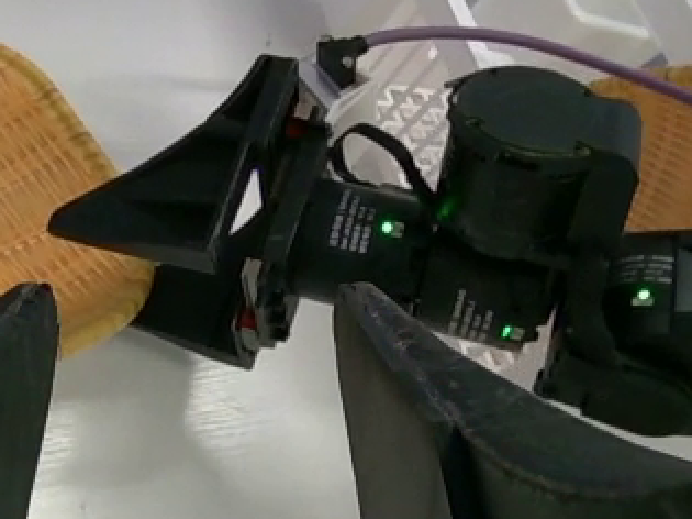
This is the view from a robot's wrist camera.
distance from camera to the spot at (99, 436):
41.7 centimetres
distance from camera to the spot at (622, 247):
36.5 centimetres
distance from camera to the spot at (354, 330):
13.1 centimetres
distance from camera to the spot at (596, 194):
32.8 centimetres
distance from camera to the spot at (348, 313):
13.9 centimetres
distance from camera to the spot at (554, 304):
36.5 centimetres
